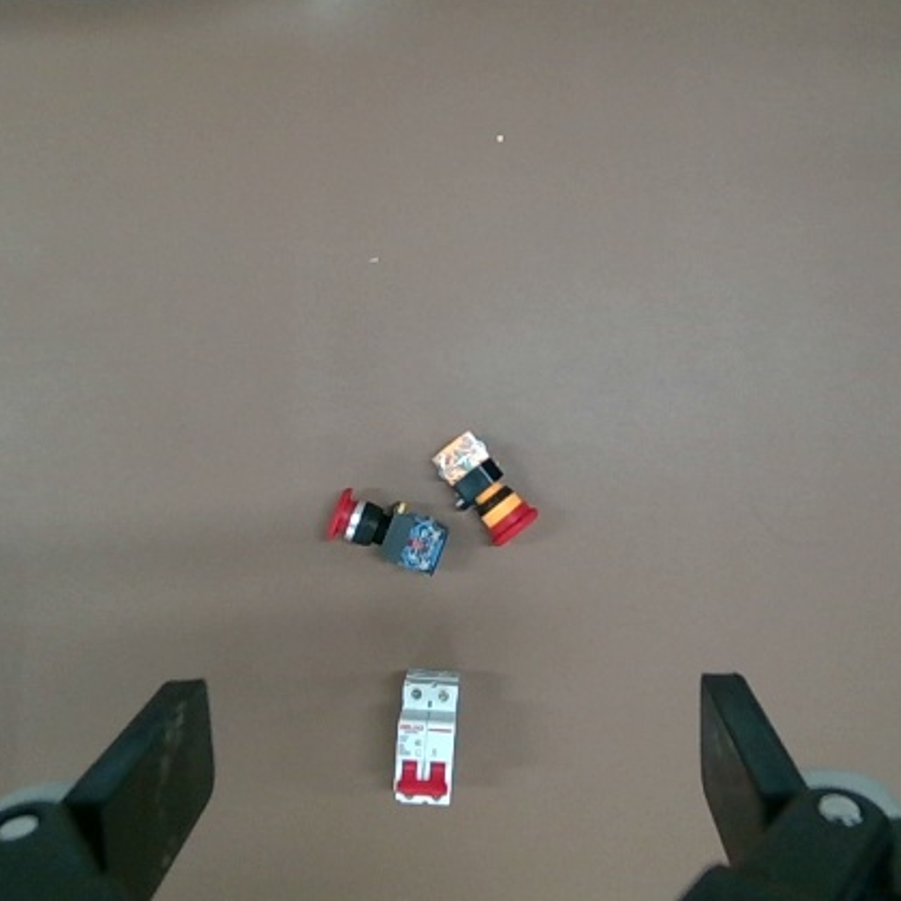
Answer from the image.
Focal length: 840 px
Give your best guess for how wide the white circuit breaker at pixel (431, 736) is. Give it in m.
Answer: 0.037
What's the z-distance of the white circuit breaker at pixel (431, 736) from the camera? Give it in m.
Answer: 0.517
